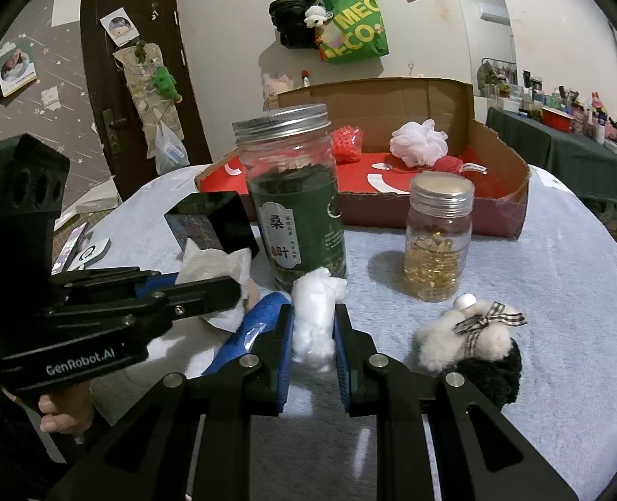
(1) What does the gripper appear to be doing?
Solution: It seems to be picking up or moving a soft white wad over the table.
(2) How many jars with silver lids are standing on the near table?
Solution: Two jars
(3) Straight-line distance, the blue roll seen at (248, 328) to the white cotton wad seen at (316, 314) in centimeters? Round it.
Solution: approximately 6 cm
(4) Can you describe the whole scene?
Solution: A black gripper reaches over a cloth-covered table holding jars, a small plush and an open cardboard box with a red inside. Behind it are a dark door, a pale wall with a green bag hanging on it, and another table crowded with small items.
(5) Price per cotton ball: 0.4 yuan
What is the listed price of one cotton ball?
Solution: One cotton ball is listed at 0.4 yuan.
